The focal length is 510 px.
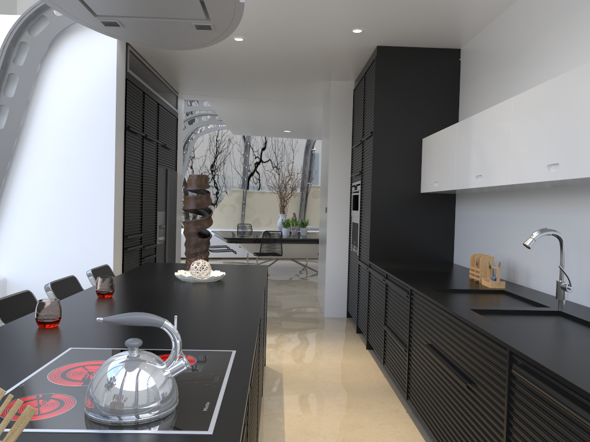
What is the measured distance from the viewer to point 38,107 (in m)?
4.67

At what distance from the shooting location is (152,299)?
2.64 metres

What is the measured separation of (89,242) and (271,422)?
8.34 ft

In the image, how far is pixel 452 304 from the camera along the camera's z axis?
8.99 ft

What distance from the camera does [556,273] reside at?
311 cm

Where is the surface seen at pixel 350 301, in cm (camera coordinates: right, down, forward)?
(66, 97, 609)

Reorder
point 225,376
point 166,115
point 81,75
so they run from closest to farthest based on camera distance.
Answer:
point 225,376, point 81,75, point 166,115

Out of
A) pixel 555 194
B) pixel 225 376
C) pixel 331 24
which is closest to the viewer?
pixel 225 376

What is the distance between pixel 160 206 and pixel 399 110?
3.17m

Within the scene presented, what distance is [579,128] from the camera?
2322 millimetres

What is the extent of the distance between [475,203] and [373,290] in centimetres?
118

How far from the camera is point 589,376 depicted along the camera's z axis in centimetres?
158

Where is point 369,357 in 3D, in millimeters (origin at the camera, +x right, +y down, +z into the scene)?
(681, 1244, 4664)

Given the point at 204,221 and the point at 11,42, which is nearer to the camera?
the point at 11,42

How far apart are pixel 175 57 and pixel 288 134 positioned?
565 centimetres

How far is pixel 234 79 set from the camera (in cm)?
630

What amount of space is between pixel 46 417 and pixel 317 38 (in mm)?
4166

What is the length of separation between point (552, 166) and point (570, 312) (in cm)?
75

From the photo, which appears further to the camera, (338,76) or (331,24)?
(338,76)

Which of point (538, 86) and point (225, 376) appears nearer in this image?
point (225, 376)

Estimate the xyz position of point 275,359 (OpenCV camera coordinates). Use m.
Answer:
(-0.17, 1.23, 4.52)

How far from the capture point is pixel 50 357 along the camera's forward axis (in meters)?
1.62

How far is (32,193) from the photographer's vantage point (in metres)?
4.70
